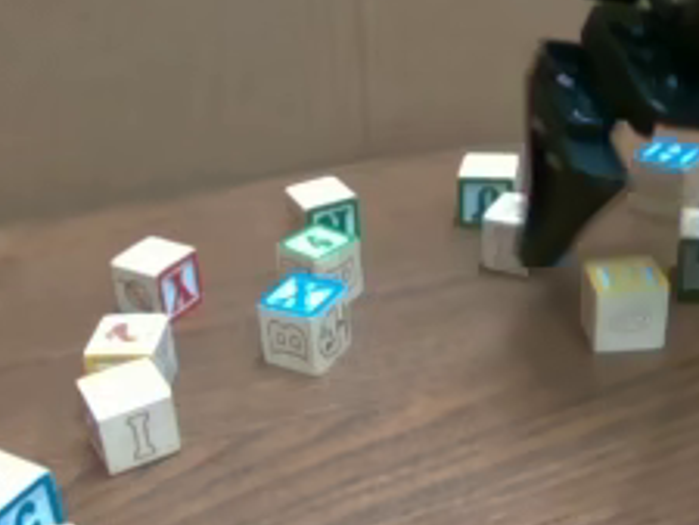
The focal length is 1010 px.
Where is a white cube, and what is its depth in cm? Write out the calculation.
Location: (132, 405)
Opposite edges: (116, 369), (146, 460)
Size in the image = sqrt((146 - 116)**2 + (460 - 369)**2) = 96 px
Actual size ~ 3.7 cm
Distance from the camera = focal length * actual size / size in the image = 1010 * 3.7 / 96 = 38.9 cm
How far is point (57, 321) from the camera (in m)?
0.504
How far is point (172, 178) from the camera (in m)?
0.639
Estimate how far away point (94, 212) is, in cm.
63.3
